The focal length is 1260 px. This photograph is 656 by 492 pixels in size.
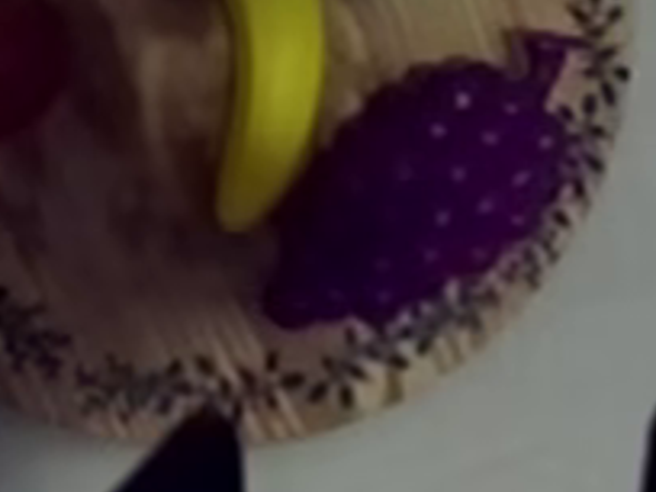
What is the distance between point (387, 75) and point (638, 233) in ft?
0.381

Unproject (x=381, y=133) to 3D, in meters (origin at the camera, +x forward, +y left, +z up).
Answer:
(0.396, -0.017, 0.036)

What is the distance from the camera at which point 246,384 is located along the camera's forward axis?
0.415 m

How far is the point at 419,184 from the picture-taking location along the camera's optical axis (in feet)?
1.273

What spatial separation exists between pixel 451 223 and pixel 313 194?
0.049 meters

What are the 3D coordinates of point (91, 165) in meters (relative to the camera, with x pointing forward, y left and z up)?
(0.407, 0.078, 0.026)

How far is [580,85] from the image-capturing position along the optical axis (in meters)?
0.445

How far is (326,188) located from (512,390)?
11.3 cm

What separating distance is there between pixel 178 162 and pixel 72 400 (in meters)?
0.086

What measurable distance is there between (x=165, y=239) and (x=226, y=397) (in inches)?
2.19

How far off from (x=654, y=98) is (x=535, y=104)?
0.300 feet

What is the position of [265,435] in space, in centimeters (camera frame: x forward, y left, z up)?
(41.5, 2.1, -6.3)

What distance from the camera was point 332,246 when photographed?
395 millimetres

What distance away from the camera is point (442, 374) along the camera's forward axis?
43.4 centimetres

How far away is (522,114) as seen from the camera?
15.55 inches

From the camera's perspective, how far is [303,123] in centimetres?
39.3

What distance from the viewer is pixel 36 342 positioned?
39.5 centimetres

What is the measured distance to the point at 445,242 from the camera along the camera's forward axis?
388 millimetres
